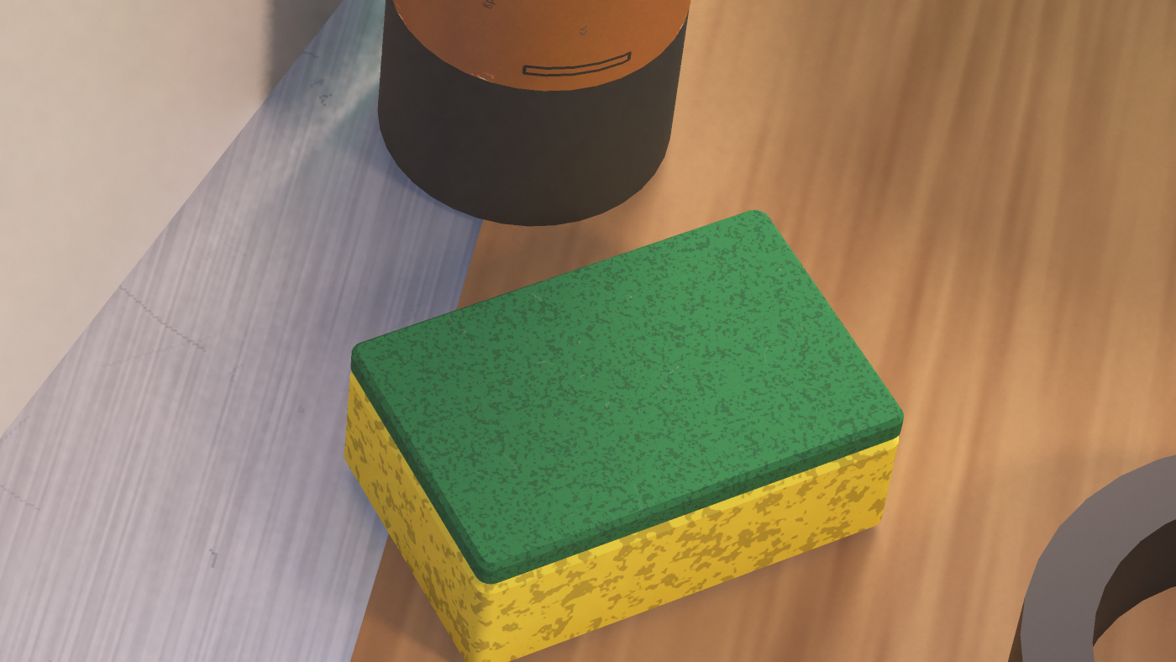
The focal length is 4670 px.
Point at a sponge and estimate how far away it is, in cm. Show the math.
Position in the image: (619, 437)
Edge pixels: (381, 521), (857, 345)
Size in the image = √((857 - 381)² + (521 - 345)²) = 507 px
True size ≈ 9.5 cm
Distance from the camera = focal length · true size / size in the image = 4670 · 9.5 / 507 = 87.5 cm
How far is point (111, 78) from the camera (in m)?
0.86
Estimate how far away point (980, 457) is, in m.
0.90
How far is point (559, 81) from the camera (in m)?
0.90
